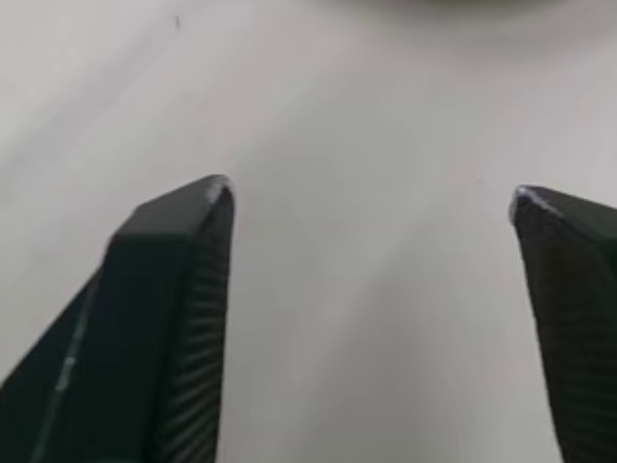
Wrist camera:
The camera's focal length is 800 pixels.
What's the range from the camera to pixel (344, 47)?
Options: 26 centimetres | 16 centimetres
=> 16 centimetres
Which of pixel (222, 232) and pixel (216, 15) is the camera farther from?
Options: pixel (222, 232) | pixel (216, 15)
=> pixel (216, 15)
If you stretched a string from pixel (201, 157) straight to pixel (331, 327), how long would it be?
Options: 4 centimetres | 8 centimetres
=> 4 centimetres
Range to pixel (364, 281)?
Options: 15 centimetres | 2 centimetres | 4 centimetres | 8 centimetres
=> 15 centimetres
